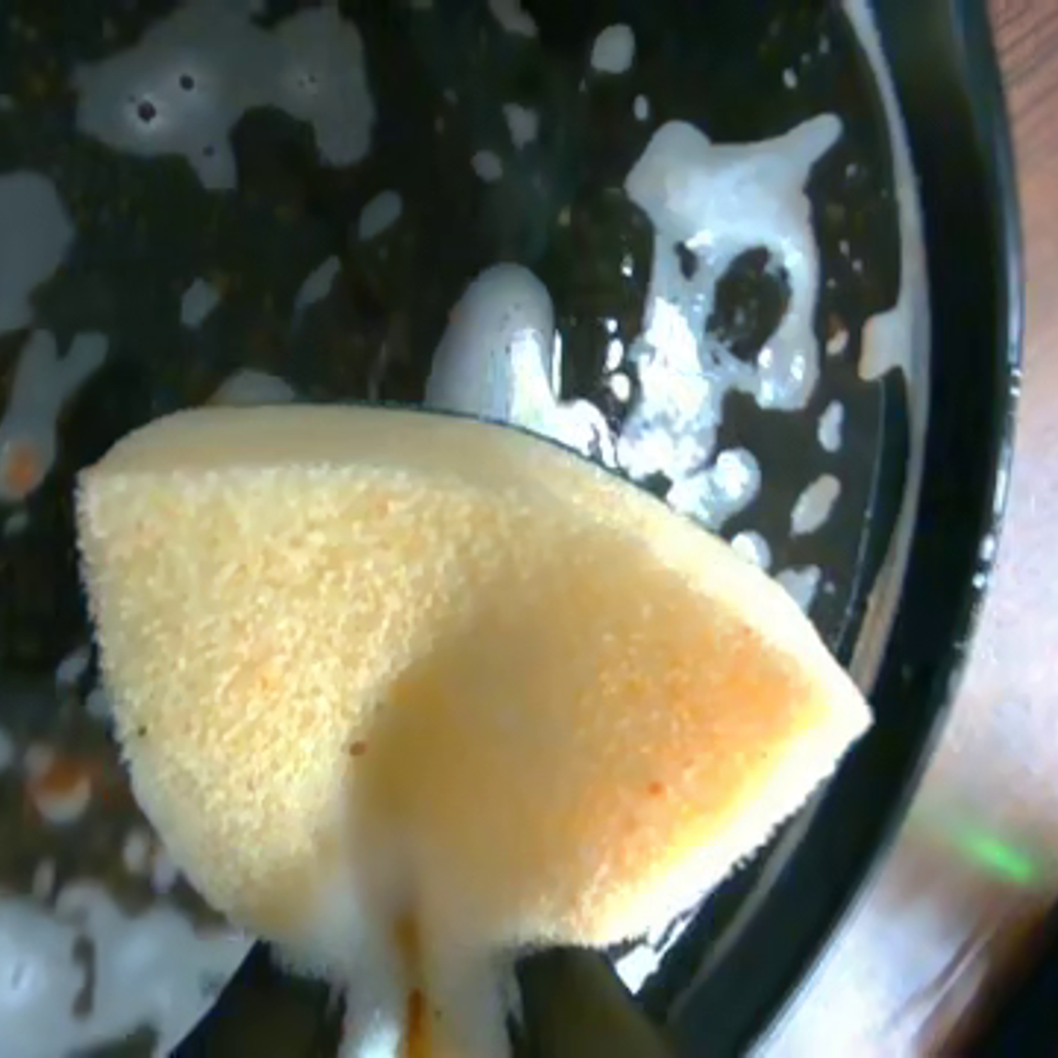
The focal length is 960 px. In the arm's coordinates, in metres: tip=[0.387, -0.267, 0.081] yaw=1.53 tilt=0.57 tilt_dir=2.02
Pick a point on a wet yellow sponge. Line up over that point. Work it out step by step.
Wet yellow sponge: at (486, 706)
Going straight down, the gripper lands at: (425, 867)
Offset right in the image ≈ -0.001 m
Offset up in the image ≈ 0.021 m
Image right, in the arm's axes = (cos(yaw), sin(yaw)) = (cos(1.53), sin(1.53)) = (0.041, 0.999)
Image up, in the arm's axes = (-sin(yaw), cos(yaw)) = (-0.999, 0.041)
Move = offset right × image right + offset up × image up = -0.001 × (0.041, 0.999) + 0.021 × (-0.999, 0.041) = (-0.021, 0.000) m
New position = tip + move = (0.387, -0.267) + (-0.021, 0.000) = (0.366, -0.267) m
Length of the move = √((-0.021)² + 0.000²) = 0.021 m
Lined up to begin with (within 0.02 m)? 0.021 ≥ 0.02, so no
